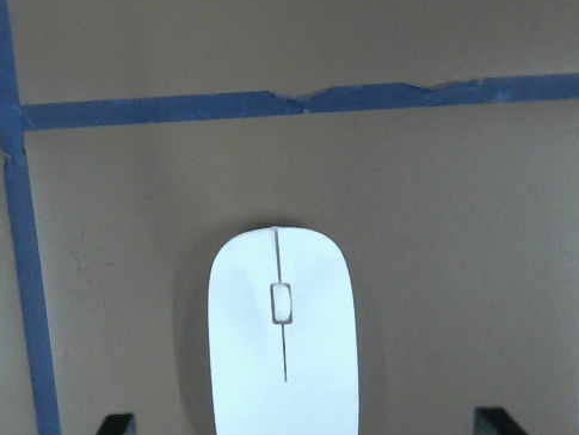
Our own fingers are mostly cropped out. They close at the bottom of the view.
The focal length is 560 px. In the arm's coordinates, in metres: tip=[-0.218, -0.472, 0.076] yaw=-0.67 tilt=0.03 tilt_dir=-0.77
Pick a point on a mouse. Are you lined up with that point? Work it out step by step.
Mouse: pixel (279, 293)
Spot straight below the gripper: (286, 356)
Error right in the image ~ -0.001 m
Error up in the image ~ 0.024 m
Image right, in the arm's axes = (cos(yaw), sin(yaw)) = (cos(-0.67), sin(-0.67)) = (0.784, -0.621)
Image up, in the arm's axes = (-sin(yaw), cos(yaw)) = (0.621, 0.784)
Move = error right * image right + error up * image up = -0.001 * (0.784, -0.621) + 0.024 * (0.621, 0.784) = (0.014, 0.019) m
New position = tip + move = (-0.218, -0.472) + (0.014, 0.019) = (-0.204, -0.453) m
Length of the move = sqrt(0.014**2 + 0.019**2) = 0.024 m
Lined up (within 0.02 m)? 0.024 >= 0.02, so no
